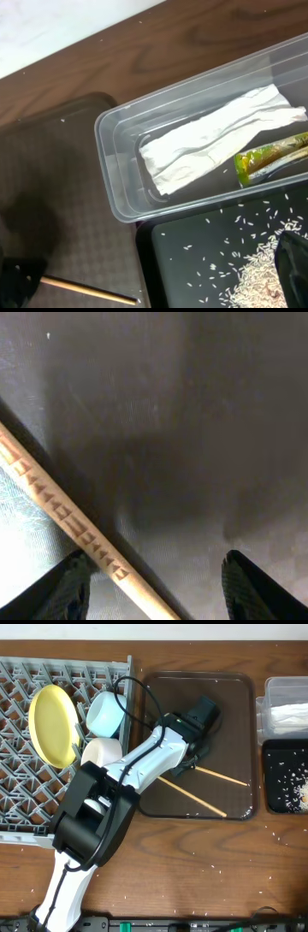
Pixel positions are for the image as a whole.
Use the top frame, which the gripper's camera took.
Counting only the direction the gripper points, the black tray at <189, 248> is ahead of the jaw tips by 212 mm.
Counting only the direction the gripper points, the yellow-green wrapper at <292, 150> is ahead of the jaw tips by 227 mm.
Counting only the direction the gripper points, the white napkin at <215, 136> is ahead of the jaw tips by 272 mm.
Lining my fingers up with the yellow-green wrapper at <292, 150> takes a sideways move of 184 mm to the right.
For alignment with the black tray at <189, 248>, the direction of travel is right.
